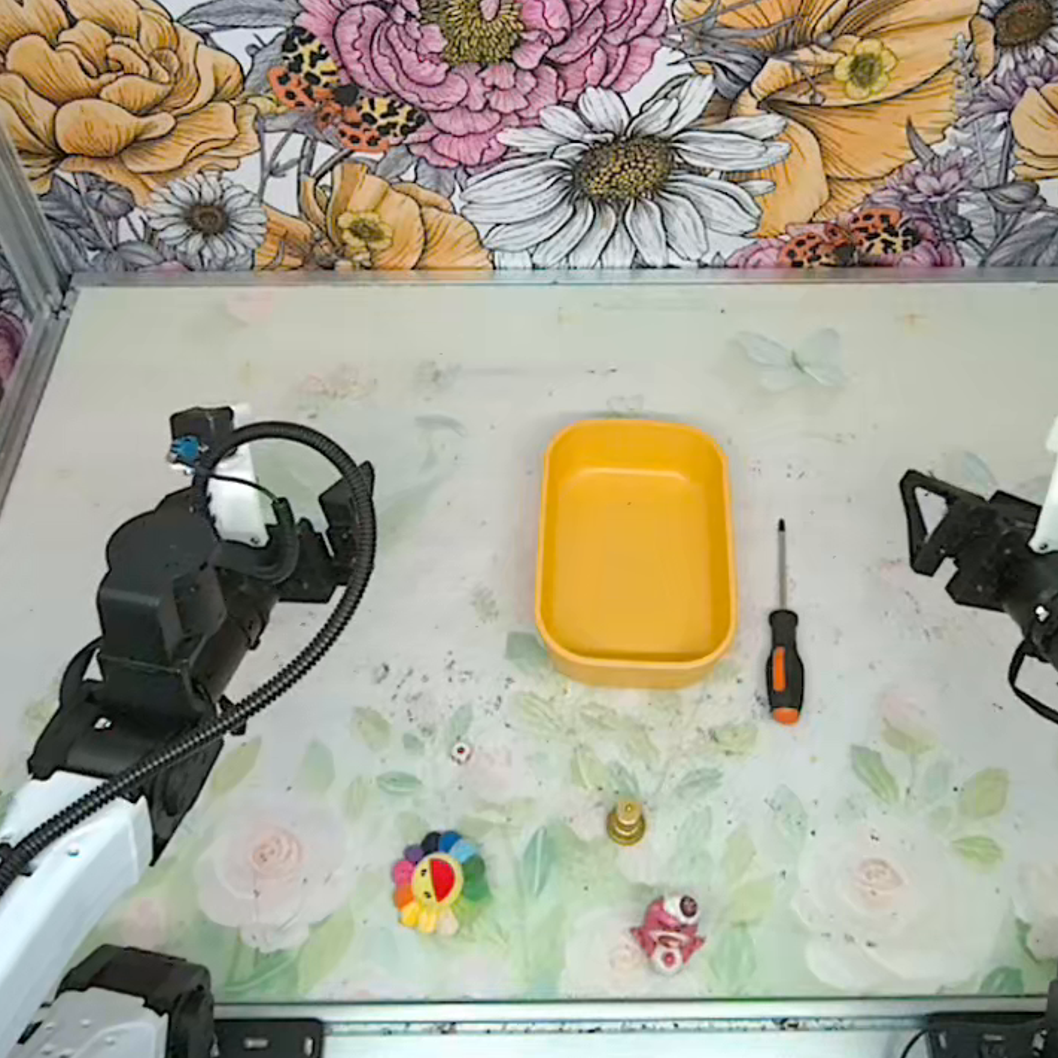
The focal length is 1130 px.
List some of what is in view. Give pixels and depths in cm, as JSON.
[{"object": "rainbow flower toy", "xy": [440, 881], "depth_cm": 82.3}, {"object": "pink figurine toy", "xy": [669, 938], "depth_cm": 77.4}]
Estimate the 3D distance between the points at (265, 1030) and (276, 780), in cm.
17.5
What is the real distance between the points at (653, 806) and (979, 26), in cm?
75.0
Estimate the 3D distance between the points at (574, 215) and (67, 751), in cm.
78.7
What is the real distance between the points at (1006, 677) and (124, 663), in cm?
54.0
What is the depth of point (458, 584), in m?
1.00
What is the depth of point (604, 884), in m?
0.84
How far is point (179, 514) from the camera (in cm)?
63.7
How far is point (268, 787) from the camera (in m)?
0.89
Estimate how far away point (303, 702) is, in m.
0.93
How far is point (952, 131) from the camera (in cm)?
114.0
